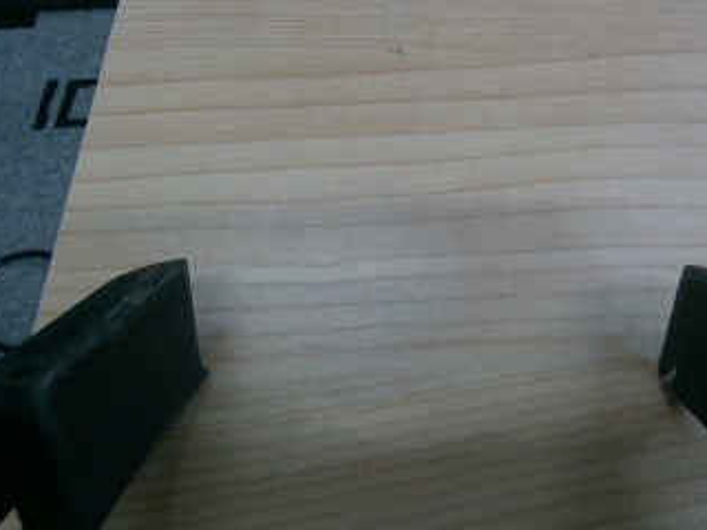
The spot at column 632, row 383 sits 94 millimeters from the camera.
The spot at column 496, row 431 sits 91 millimeters from the camera.
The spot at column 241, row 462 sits 92 millimeters from the camera.
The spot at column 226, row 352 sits 101 millimeters from the camera.
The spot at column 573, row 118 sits 121 millimeters from the camera.
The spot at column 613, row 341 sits 97 millimeters from the camera.
